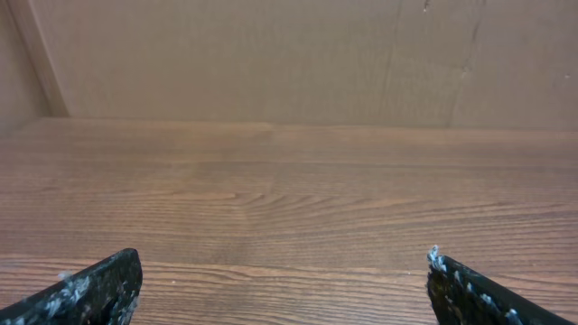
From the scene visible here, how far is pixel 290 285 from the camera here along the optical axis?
0.921ft

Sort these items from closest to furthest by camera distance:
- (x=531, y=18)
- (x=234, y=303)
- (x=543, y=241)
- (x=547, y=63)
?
(x=234, y=303) < (x=543, y=241) < (x=531, y=18) < (x=547, y=63)

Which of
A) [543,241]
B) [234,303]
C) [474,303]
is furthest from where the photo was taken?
[543,241]

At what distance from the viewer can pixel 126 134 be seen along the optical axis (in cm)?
56.3

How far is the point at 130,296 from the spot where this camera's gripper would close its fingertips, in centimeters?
4.8

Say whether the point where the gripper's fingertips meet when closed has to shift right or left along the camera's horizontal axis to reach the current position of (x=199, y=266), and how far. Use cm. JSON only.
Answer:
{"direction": "left", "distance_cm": 9.2}

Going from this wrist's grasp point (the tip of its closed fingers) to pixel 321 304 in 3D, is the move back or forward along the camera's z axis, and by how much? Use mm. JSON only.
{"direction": "forward", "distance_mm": 169}

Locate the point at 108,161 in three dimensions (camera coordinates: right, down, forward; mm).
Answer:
(-297, -3, 477)

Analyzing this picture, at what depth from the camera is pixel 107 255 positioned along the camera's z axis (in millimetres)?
309

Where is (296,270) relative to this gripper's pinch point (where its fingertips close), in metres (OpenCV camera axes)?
(0.008, 0.075, 0.201)

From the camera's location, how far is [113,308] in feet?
0.259

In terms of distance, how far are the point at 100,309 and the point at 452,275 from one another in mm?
95

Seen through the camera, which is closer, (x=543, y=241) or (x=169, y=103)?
(x=543, y=241)

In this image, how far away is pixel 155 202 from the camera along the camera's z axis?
1.273 feet

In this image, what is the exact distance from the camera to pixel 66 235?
334mm

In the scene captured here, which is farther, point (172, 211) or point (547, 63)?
point (547, 63)

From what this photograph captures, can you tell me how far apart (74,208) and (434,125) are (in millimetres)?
646

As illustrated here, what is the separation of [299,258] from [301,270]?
15mm

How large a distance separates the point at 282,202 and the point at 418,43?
1.312 feet

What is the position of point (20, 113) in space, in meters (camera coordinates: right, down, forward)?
(-0.551, -0.102, 0.594)

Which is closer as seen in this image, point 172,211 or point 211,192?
point 172,211

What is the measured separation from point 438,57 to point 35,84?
0.817 meters

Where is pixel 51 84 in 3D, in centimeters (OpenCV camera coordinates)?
(-50.1, -16.5, 60.9)

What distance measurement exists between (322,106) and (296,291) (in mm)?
413

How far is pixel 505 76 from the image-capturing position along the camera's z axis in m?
0.563

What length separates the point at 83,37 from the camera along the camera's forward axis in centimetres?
55.9

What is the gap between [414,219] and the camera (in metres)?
0.363
